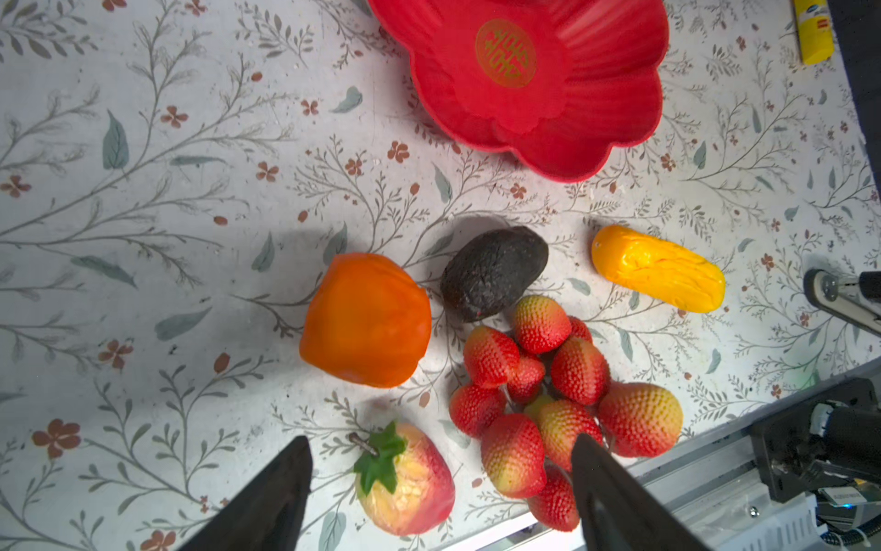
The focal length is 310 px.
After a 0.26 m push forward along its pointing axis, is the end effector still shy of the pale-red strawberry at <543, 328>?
no
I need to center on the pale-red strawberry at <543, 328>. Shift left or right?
right
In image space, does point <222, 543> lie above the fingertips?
no
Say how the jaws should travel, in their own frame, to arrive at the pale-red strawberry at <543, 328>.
0.069 m right, 0.031 m down, 0.104 m forward
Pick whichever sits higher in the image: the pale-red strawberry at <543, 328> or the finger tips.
the pale-red strawberry at <543, 328>
